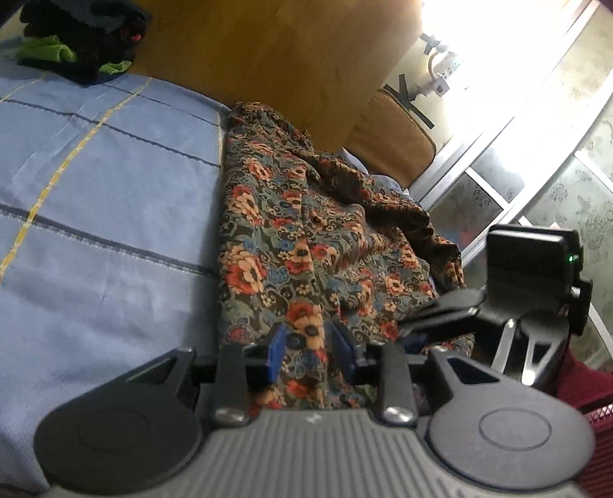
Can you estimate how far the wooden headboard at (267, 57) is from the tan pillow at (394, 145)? 16.3 inches
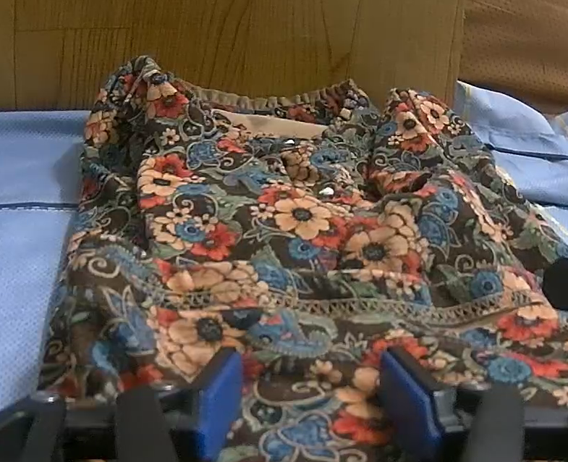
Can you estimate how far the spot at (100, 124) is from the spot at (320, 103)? 7.5 inches
